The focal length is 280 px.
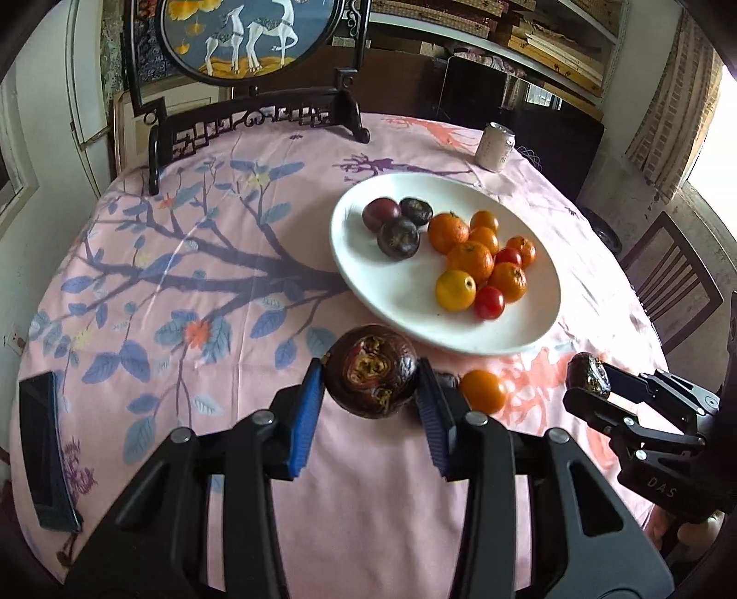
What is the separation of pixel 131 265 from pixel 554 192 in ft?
2.358

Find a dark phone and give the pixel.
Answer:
[44,447]

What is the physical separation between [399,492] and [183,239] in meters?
0.323

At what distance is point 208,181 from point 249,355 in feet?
0.936

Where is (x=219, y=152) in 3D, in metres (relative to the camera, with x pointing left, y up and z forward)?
(0.252, 0.235, 0.385)

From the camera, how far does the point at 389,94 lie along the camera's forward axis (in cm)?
95.2

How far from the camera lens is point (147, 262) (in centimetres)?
24.2

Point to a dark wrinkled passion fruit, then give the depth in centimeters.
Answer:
(371,371), 10.7 centimeters

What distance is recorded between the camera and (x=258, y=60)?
311mm

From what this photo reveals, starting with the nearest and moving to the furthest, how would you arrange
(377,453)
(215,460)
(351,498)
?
1. (215,460)
2. (351,498)
3. (377,453)

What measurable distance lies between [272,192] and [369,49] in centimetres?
95.6

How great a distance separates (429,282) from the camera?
10.53 inches

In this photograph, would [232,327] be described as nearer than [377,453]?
No

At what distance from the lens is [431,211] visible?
30.9cm

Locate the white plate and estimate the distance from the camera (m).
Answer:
(396, 290), 0.254 m

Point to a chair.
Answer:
[668,281]

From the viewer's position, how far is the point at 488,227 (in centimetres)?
30.1

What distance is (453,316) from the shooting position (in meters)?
0.247

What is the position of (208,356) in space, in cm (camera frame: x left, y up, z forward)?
(12.7, -5.1, 19.4)

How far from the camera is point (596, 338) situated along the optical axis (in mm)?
259

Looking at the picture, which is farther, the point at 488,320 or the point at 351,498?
the point at 488,320
